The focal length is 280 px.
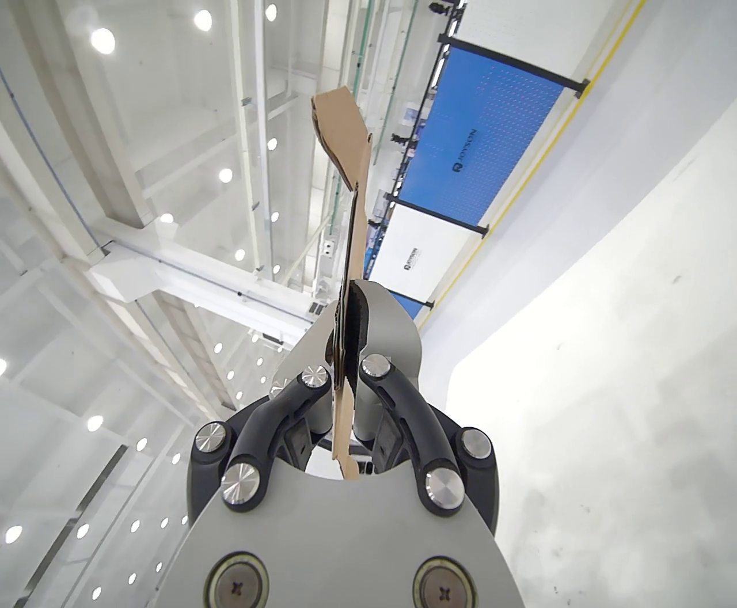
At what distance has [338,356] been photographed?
11.1 centimetres

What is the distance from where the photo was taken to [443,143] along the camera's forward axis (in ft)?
8.611

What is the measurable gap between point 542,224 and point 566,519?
218.6 cm

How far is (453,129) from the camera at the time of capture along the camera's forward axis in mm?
2520

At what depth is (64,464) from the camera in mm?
3212

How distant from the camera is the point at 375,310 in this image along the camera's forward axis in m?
0.109

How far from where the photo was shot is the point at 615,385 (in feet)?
0.972

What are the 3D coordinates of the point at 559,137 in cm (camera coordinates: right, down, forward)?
(172.2, -135.1, 215.2)

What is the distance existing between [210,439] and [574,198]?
2286 mm

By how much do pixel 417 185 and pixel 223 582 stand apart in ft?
10.692

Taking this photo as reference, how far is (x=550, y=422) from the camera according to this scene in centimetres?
37.4

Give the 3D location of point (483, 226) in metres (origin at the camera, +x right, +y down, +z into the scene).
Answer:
(1.453, -0.812, 3.077)

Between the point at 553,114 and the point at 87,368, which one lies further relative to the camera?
the point at 87,368

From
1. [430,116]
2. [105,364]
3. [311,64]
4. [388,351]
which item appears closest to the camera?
[388,351]

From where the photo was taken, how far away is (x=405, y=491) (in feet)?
0.193

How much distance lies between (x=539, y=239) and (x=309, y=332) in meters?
2.343

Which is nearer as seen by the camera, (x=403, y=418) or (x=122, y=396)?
(x=403, y=418)

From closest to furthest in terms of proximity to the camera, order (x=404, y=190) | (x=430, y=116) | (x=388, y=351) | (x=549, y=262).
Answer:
(x=388, y=351), (x=549, y=262), (x=430, y=116), (x=404, y=190)

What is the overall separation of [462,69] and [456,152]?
67.6 centimetres

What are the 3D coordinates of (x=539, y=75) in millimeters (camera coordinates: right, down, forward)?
(1495, -1802, 2027)

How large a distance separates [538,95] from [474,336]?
214.2 cm

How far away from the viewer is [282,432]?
7.3 centimetres

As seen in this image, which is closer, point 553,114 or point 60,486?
point 553,114
